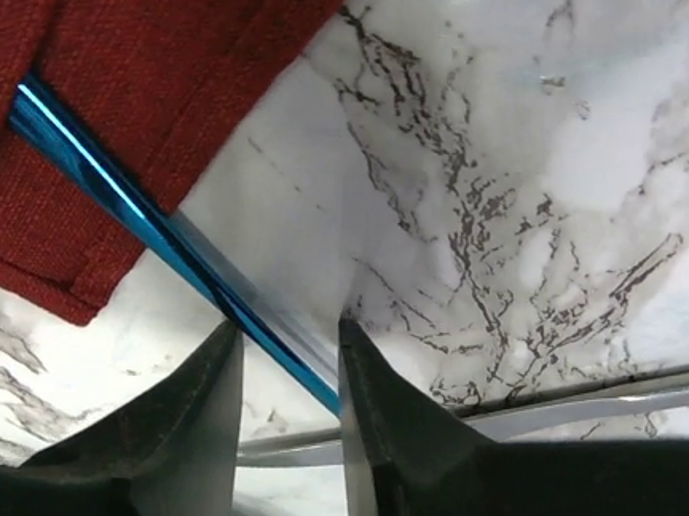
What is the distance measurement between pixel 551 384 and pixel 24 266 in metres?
0.132

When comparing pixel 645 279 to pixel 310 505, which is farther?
pixel 310 505

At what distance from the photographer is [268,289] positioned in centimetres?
13.7

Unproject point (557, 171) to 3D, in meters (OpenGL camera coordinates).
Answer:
(0.038, 0.016, -0.113)

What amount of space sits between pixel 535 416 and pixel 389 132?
108 mm

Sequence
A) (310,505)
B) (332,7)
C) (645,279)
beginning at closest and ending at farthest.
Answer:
(332,7)
(645,279)
(310,505)

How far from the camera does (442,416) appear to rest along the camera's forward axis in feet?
0.296

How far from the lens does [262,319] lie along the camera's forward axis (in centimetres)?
14.6

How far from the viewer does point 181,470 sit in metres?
0.076

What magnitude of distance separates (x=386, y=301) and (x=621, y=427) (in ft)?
0.315

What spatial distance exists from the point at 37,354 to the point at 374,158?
10.5cm

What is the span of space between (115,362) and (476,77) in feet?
0.376

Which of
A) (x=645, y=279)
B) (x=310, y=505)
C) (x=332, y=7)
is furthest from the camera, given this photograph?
(x=310, y=505)

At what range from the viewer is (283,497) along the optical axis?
0.228m

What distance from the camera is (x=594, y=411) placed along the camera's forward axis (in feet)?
0.571

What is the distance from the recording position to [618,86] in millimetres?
100

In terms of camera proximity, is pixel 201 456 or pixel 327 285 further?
pixel 327 285

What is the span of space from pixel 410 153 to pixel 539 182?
25 mm

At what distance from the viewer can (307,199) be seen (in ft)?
0.386

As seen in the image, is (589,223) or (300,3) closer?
(300,3)

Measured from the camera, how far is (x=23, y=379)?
0.545ft

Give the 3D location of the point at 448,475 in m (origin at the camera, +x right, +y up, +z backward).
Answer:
(0.006, -0.014, -0.039)

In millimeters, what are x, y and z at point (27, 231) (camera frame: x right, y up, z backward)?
(-62, 5, -120)
